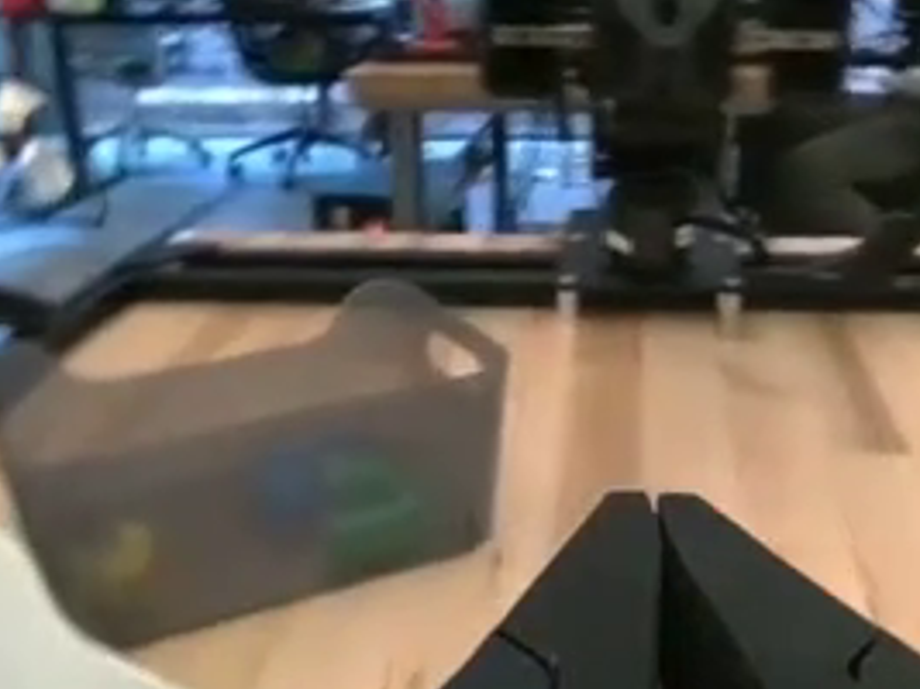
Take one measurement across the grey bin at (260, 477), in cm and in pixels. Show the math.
Real size ≈ 17.8 cm
Edges: (14, 505), (500, 421)
Apparent size = sqrt((500 - 14)^2 + (505 - 421)^2) = 493 px
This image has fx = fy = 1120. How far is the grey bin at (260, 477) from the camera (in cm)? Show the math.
Distance = focal length * real size / apparent size = 1120 * 17.8 / 493 = 40.4 cm
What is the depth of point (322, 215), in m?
2.748
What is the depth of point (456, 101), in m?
2.058
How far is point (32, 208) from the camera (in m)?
4.266
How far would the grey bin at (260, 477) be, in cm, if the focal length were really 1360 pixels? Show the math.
Distance = focal length * real size / apparent size = 1360 * 17.8 / 493 = 49.1 cm
